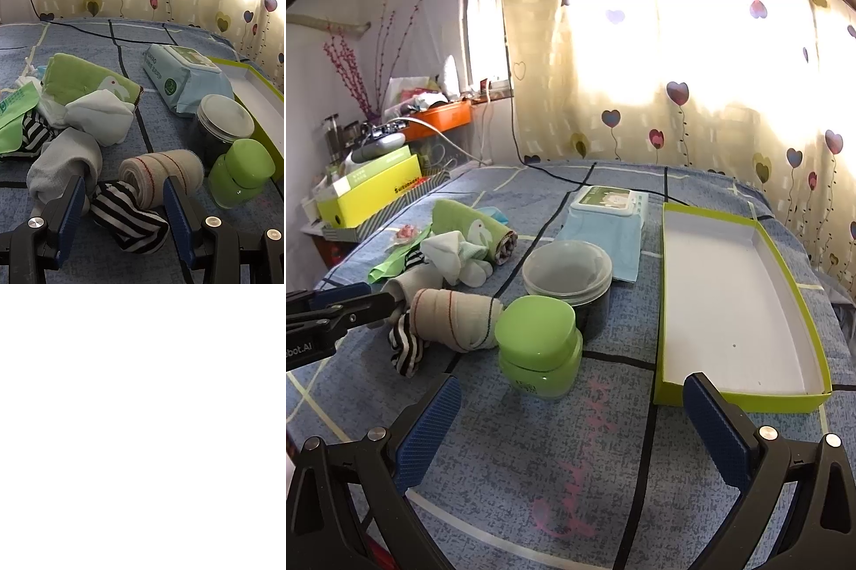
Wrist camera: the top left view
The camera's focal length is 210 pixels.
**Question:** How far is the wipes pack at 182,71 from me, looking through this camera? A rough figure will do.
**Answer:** 0.27 metres

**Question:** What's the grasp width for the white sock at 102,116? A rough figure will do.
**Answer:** 0.06 metres

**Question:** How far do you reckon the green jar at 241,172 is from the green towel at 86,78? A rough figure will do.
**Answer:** 0.19 metres

